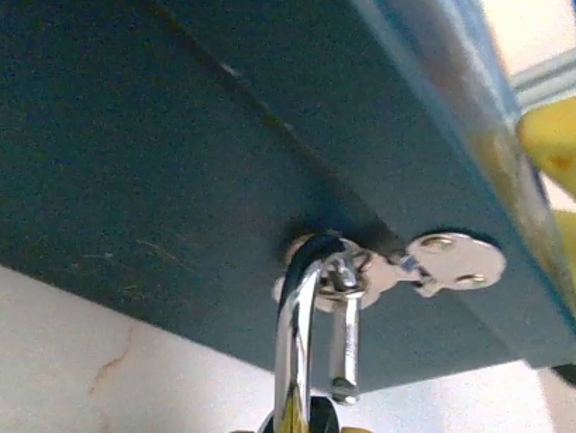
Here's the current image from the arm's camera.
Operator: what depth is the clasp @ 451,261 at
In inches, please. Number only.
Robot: 3.6
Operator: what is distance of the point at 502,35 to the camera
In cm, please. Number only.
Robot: 54.1
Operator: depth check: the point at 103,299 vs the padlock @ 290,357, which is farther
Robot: point at 103,299
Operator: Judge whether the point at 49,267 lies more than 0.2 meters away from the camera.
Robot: No.
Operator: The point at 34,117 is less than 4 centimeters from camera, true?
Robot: No.
